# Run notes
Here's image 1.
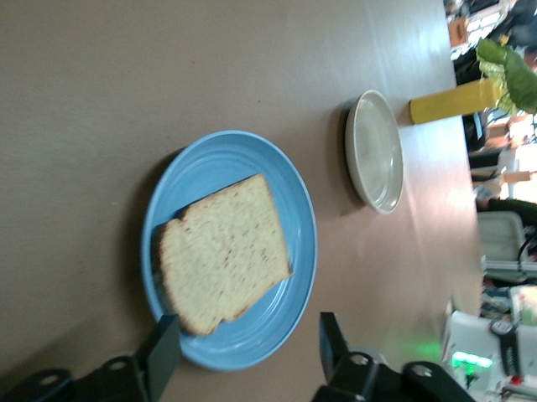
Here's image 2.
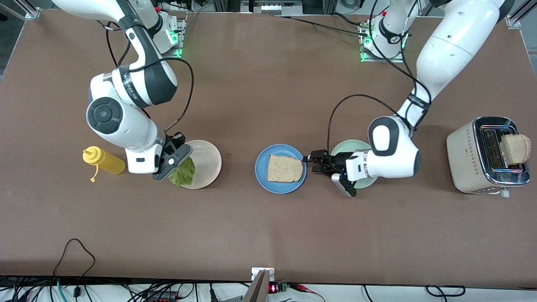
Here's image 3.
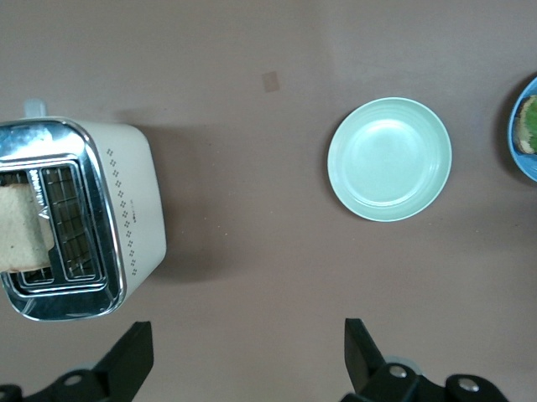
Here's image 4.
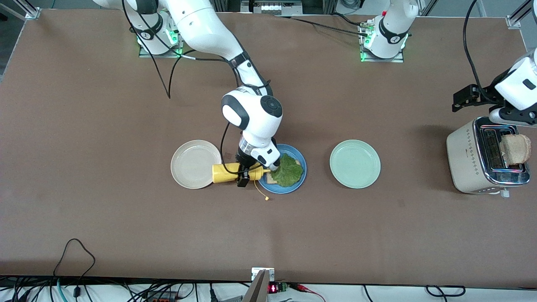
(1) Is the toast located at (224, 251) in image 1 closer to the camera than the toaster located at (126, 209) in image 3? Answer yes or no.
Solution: yes
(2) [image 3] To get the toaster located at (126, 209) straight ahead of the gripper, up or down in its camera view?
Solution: up
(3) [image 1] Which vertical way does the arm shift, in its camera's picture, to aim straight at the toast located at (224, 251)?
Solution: up
